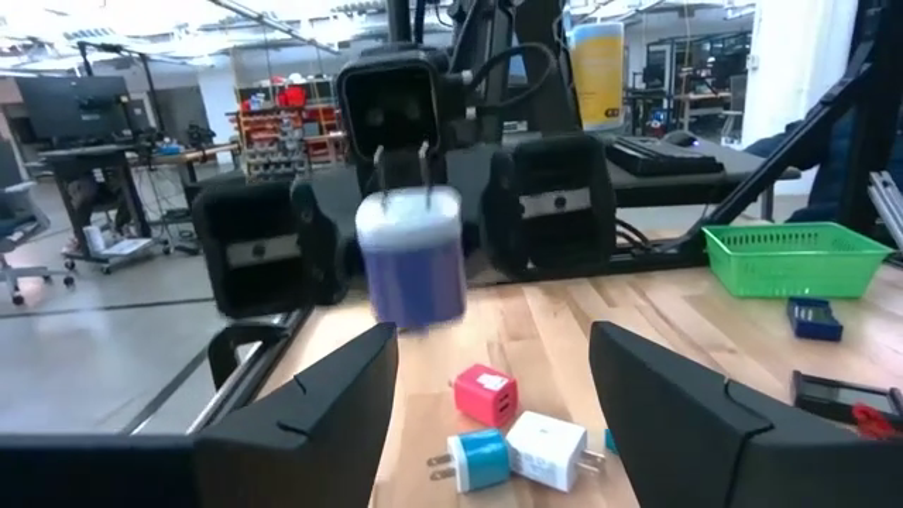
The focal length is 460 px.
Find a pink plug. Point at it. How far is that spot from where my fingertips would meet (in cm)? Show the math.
Where the fingertips would meet: pixel (497, 337), depth: about 11.0 cm
Pink plug: pixel (484, 395), depth: about 33.9 cm
Forward = object depth - fingertip depth = 33.9 - 11.0 = 22.9 cm
Right of the fingertips: about 1.2 cm
Down from the fingertips: about 8.3 cm
Total distance = sqrt(forward^2 + right^2 + down^2) = sqrt(22.9^2 + 1.2^2 + 8.3^2) = 24.4 cm
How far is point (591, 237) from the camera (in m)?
0.217
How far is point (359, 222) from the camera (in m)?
0.131
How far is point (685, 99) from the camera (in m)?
4.456
